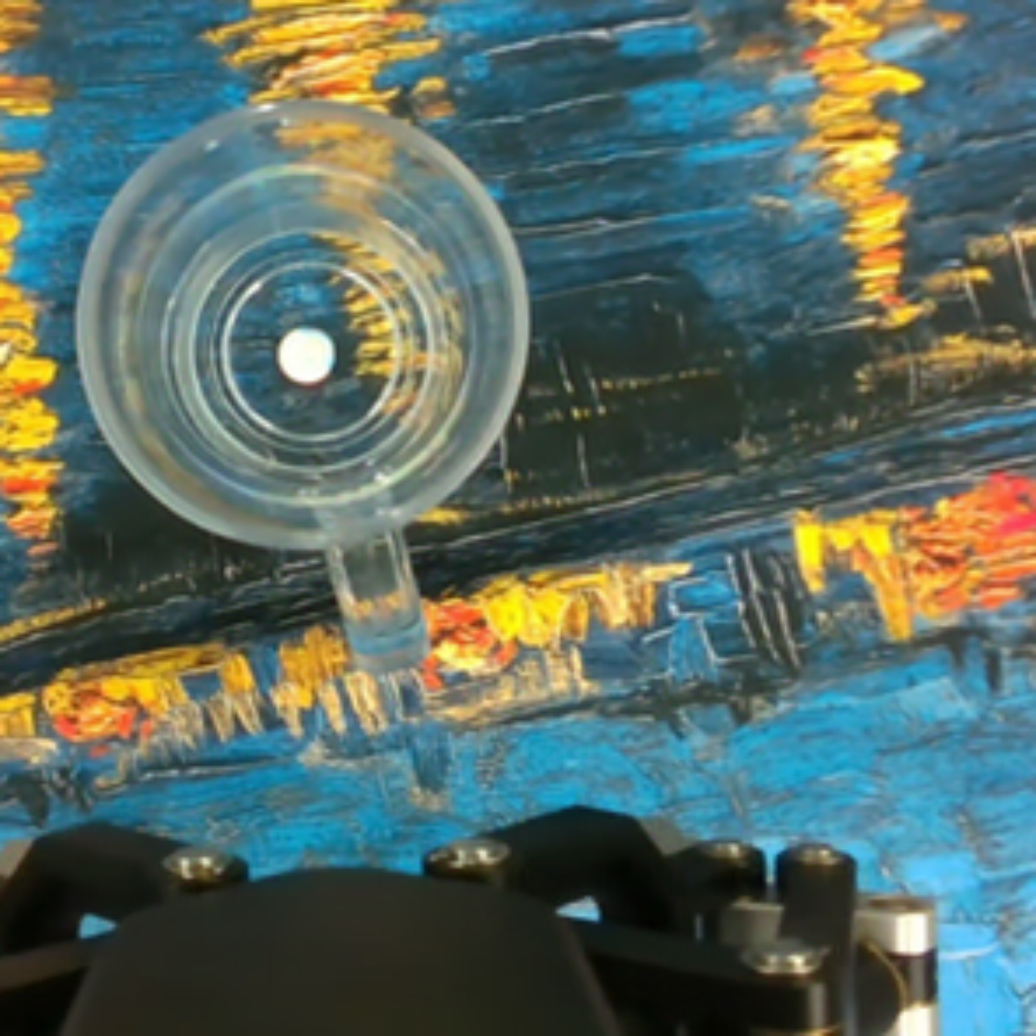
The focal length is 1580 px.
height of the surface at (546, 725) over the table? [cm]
0.0
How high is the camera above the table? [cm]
44.8
